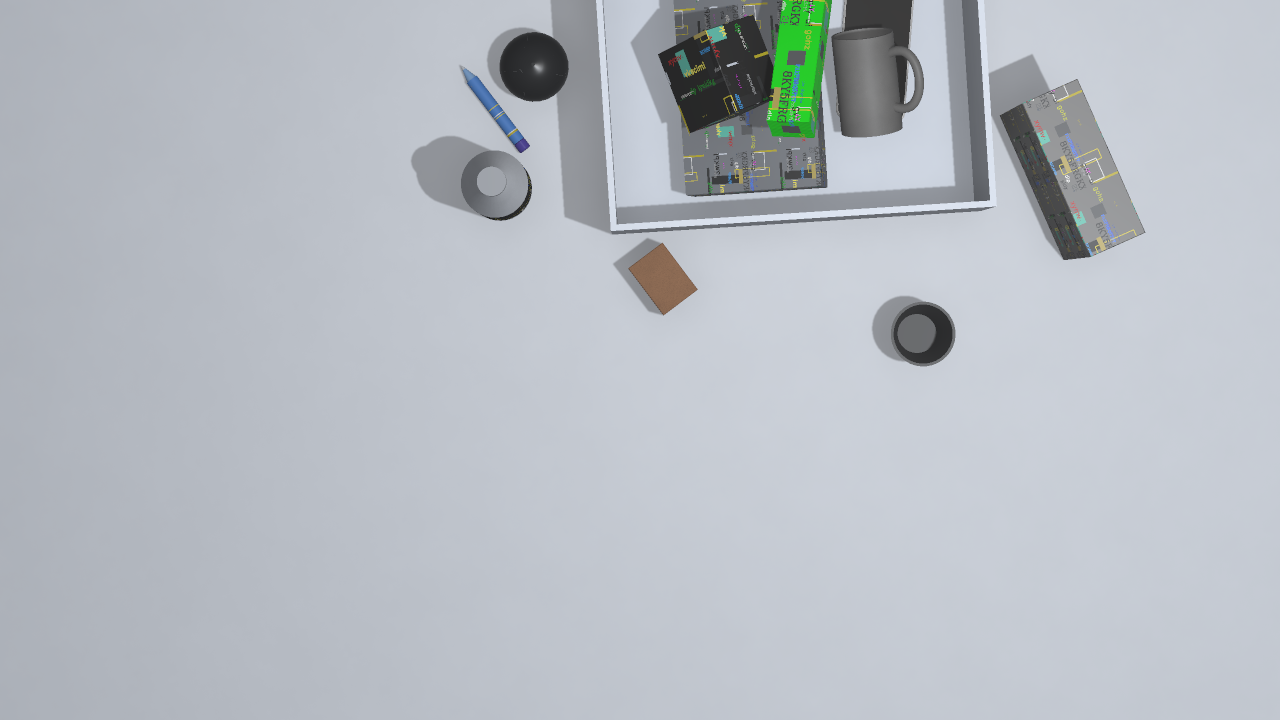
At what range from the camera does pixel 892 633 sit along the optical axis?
3.744m

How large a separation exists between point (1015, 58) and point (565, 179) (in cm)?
50.5

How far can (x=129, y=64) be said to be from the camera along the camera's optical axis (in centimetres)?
373.5

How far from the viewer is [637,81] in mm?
3732

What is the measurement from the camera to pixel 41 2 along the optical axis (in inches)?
147.01

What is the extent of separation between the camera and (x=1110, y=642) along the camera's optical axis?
12.283ft

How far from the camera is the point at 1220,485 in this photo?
374.1 centimetres

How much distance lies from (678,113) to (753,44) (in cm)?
18.4

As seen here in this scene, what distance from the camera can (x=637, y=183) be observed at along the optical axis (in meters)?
3.734

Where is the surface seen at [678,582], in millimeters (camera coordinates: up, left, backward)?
(-241, -42, -3743)

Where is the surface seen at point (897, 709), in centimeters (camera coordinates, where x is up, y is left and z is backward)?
(-37.9, -28.0, -374.5)

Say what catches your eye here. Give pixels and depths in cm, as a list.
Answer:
- mug (871,81): 365.1 cm

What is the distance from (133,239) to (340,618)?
1.536 feet

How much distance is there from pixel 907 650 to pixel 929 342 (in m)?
0.335

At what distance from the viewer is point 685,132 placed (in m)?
3.672
